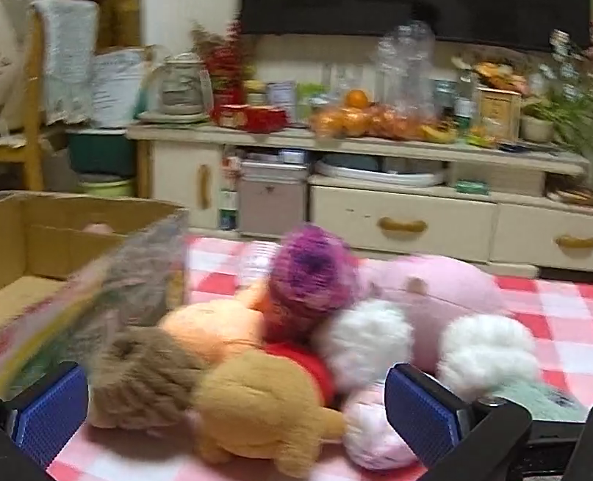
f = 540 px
Q: If I'm looking through this camera, how far away is the tan plush bear seen at (262,421), in centimeters? No need to be exact. Leave out the unit.
A: 26
Q: Find the depth of the pink plush seen at (439,292). (Unit: centimeters) No need to be exact. Leave out the unit.
A: 33
Q: I need the depth offset of pixel (21,278) relative to the purple yarn ball seen at (314,274), please. (Unit: centimeters) No need to be exact. Leave out the unit.
A: 21
Q: Has the brown woolly ball seen at (141,380) got more than 10 centimeters of space between it and the camera? (Y/N)
A: Y.
